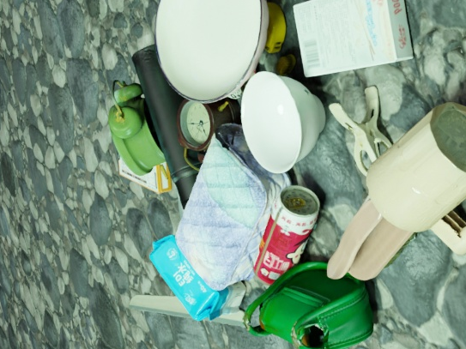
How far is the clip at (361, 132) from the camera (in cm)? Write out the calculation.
Edge pixels: (332, 103), (366, 175)
True size across the view ≈ 8.4 cm
Apparent size = sqrt((366 - 332)^2 + (175 - 103)^2) = 80 px
Focal length ≈ 790 px
Distance = focal length * true size / apparent size = 790 * 8.4 / 80 = 83.0 cm
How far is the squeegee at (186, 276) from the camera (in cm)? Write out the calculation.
Edge pixels: (129, 300), (243, 319)
True size across the view ≈ 17.9 cm
Apparent size = sqrt((243 - 129)^2 + (319 - 300)^2) = 116 px
Distance = focal length * true size / apparent size = 790 * 17.9 / 116 = 121.9 cm
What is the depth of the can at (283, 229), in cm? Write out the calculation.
Edge pixels: (307, 187), (265, 284)
True size across the view ≈ 12.9 cm
Apparent size = sqrt((307 - 265)^2 + (284 - 187)^2) = 106 px
Distance = focal length * true size / apparent size = 790 * 12.9 / 106 = 96.1 cm
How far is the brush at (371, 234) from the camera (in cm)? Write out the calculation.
Edge pixels: (378, 210), (328, 276)
True size across the view ≈ 8.7 cm
Apparent size = sqrt((378 - 328)^2 + (276 - 210)^2) = 83 px
Distance = focal length * true size / apparent size = 790 * 8.7 / 83 = 82.8 cm
